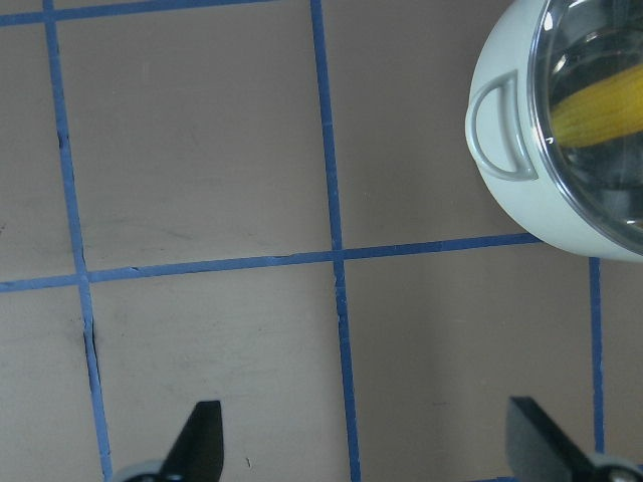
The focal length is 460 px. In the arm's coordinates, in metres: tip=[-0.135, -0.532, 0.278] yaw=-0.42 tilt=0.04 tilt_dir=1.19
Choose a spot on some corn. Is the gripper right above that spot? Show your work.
Corn: pixel (601, 112)
Going straight down, the gripper lands at: (338, 283)
Offset right in the image: about 0.192 m
Offset up in the image: about 0.139 m
Image right, in the arm's axes = (cos(yaw), sin(yaw)) = (cos(-0.42), sin(-0.42)) = (0.913, -0.408)
Image up, in the arm's axes = (-sin(yaw), cos(yaw)) = (0.408, 0.913)
Move = offset right * image right + offset up * image up = 0.192 * (0.913, -0.408) + 0.139 * (0.408, 0.913) = (0.232, 0.049) m
New position = tip + move = (-0.135, -0.532) + (0.232, 0.049) = (0.097, -0.483) m
Length of the move = sqrt(0.232^2 + 0.049^2) = 0.237 m
Lined up (within 0.02 m)? 0.237 >= 0.02, so no
